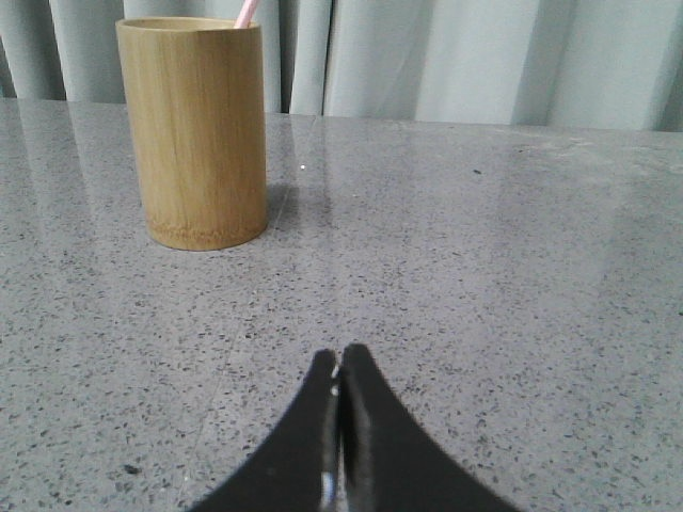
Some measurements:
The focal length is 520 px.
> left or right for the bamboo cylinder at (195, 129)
Left
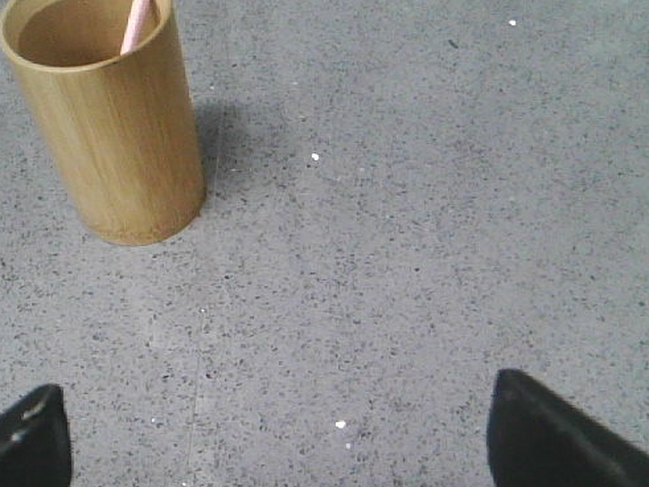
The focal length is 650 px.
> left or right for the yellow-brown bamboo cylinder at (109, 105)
Left
